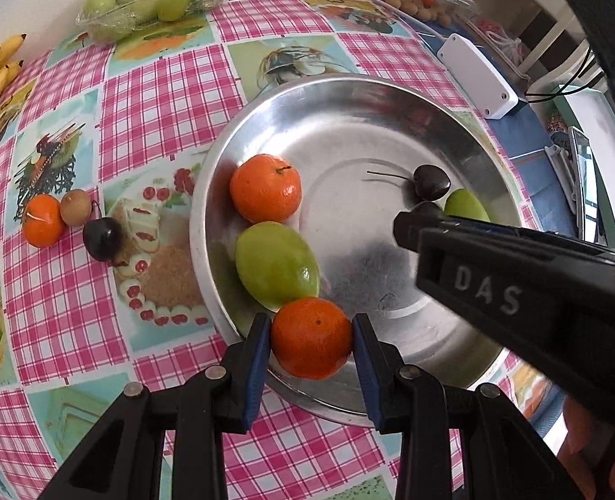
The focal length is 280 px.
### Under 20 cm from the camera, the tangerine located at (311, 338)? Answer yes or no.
yes

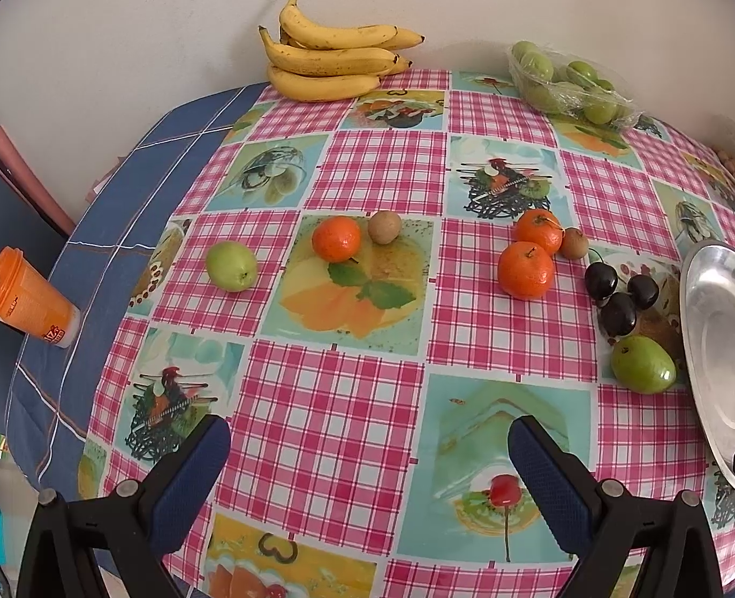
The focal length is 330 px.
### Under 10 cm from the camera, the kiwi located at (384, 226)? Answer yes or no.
no

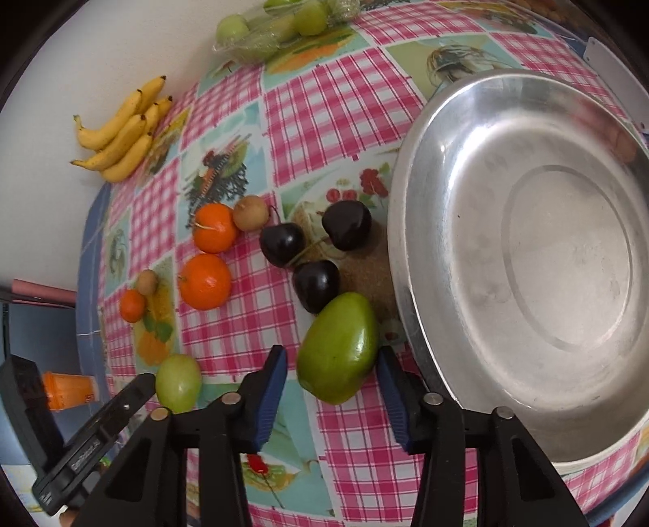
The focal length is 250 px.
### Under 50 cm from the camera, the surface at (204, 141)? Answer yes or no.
yes

